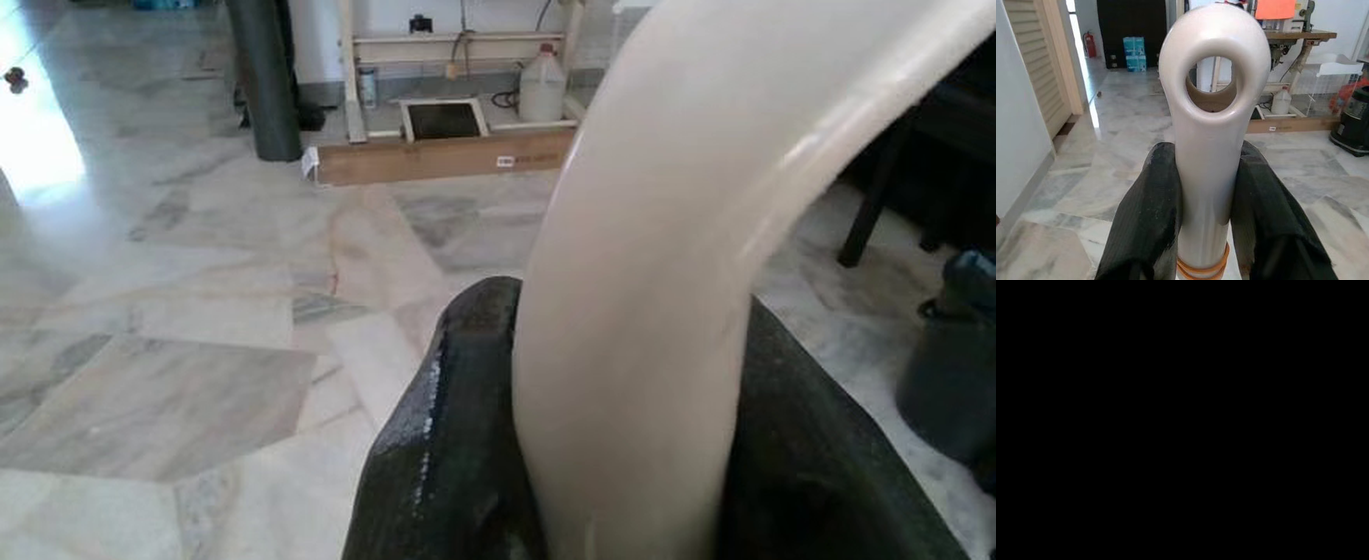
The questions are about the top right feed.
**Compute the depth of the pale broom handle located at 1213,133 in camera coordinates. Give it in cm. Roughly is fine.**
6 cm

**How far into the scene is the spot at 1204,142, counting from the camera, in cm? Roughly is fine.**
7 cm

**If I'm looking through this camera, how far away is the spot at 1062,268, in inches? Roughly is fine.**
35 in

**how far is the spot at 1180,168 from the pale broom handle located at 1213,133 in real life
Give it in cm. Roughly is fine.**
2 cm

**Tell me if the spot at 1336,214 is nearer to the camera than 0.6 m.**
no

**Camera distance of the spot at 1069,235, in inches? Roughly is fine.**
40 in

